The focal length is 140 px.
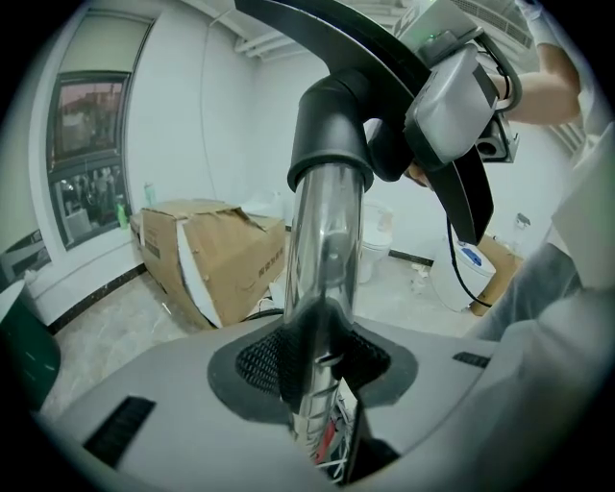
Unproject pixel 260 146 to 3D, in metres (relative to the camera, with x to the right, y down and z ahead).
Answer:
(-0.640, -1.269, 1.653)

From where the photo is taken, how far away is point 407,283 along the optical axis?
1.23 meters

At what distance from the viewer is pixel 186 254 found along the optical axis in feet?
1.37

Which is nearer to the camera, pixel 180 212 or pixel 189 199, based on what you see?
pixel 180 212

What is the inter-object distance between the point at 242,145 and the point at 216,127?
0.42m

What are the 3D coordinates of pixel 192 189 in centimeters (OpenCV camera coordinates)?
(-121.3, -55.2, 121.8)

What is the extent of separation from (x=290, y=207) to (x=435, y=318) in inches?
76.83

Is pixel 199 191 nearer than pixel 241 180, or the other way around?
pixel 199 191

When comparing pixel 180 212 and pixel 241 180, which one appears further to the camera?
pixel 241 180

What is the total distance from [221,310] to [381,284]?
1.23m

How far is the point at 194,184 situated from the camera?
48.07 inches

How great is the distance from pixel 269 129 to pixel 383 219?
68.25 inches

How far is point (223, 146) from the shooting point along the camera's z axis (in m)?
1.36

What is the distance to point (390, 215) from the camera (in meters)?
1.03

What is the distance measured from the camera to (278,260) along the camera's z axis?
1.09m

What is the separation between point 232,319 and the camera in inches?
26.86

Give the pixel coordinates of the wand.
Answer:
(325, 259)

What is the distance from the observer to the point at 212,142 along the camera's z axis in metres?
1.24
